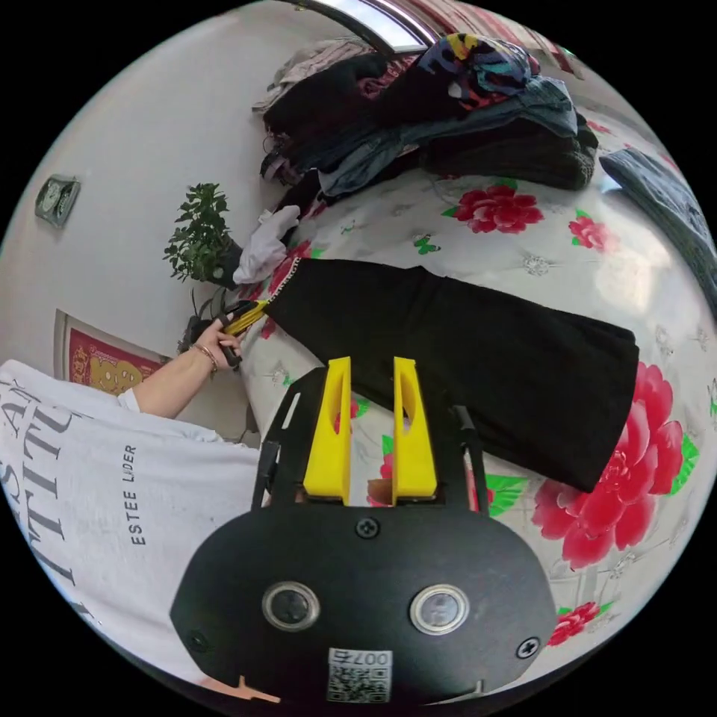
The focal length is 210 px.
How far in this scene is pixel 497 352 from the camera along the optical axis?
17.7 cm

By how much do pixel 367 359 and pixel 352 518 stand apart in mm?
225

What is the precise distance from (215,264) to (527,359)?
86.6 cm

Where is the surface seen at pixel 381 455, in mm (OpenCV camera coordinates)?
(27, 100, 219)

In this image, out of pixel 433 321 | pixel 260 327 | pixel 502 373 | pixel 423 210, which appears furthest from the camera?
pixel 260 327

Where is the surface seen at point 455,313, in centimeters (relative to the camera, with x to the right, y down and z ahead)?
(11.0, -5.7, 21.5)

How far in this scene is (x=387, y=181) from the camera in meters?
0.433

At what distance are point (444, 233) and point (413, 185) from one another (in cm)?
22.3

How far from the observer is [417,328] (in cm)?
23.9

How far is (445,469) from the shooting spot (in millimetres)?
62

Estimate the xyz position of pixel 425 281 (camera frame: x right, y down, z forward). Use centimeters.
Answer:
(9.0, -10.8, 25.5)

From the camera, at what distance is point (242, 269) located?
0.621 metres

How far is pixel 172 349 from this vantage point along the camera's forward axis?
914 millimetres

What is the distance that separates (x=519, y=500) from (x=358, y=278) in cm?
35.1

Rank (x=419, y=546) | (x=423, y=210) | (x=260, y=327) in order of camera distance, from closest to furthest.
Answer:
(x=419, y=546)
(x=423, y=210)
(x=260, y=327)

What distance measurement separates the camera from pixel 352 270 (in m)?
0.340

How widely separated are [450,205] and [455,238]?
0.096 meters

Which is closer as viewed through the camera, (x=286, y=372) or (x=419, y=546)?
(x=419, y=546)

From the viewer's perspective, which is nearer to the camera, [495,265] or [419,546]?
[419,546]

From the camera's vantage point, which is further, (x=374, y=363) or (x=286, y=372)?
(x=286, y=372)

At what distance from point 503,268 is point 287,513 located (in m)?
0.292

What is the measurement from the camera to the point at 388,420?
231 millimetres

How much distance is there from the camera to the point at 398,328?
9.95 inches
